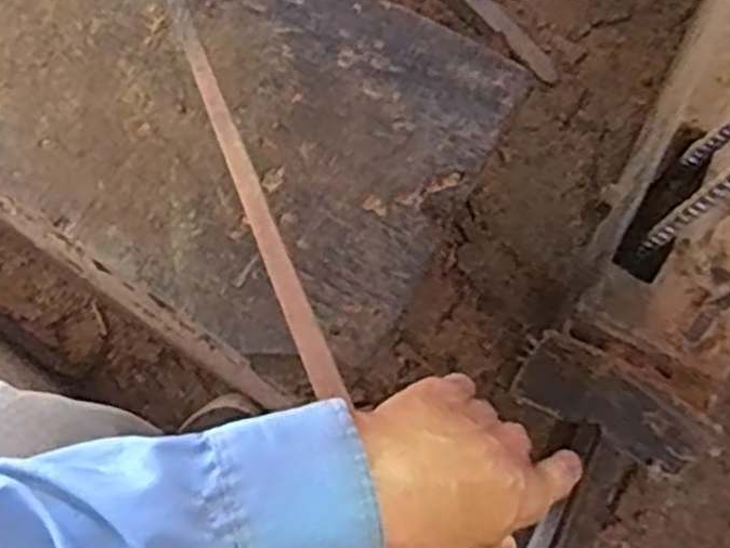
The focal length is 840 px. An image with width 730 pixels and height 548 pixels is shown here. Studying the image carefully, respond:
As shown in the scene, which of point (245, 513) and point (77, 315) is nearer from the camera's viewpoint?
point (245, 513)

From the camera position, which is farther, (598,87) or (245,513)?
(598,87)

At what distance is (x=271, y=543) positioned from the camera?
0.329m

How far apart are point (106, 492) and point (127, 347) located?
0.547 meters

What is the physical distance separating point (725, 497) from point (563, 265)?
0.268 meters

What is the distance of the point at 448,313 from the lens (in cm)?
89.5

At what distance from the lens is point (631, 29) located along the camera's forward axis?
1043 mm

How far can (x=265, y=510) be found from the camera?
0.331m

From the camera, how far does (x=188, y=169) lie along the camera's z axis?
25.23 inches

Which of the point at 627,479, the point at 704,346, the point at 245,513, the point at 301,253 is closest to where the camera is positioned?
the point at 245,513

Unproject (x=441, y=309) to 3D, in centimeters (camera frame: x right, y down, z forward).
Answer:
(7.5, 3.3, 89.5)

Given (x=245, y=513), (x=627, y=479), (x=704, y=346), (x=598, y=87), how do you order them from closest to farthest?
1. (x=245, y=513)
2. (x=704, y=346)
3. (x=627, y=479)
4. (x=598, y=87)

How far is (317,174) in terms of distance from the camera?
25.49 inches

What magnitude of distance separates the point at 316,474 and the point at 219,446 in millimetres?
40

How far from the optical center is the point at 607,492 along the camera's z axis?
2.871 feet

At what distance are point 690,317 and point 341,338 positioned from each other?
0.341 m

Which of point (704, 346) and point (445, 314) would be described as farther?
point (445, 314)

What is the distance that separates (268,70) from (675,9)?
2.016ft

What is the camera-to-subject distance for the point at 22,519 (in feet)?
1.021

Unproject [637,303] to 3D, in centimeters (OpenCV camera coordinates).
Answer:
(23.4, 2.2, 77.6)

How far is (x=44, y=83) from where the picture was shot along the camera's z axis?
0.648 metres

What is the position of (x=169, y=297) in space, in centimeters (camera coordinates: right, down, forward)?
(-14.6, 1.6, 61.4)

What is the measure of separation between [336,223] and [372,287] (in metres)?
0.056
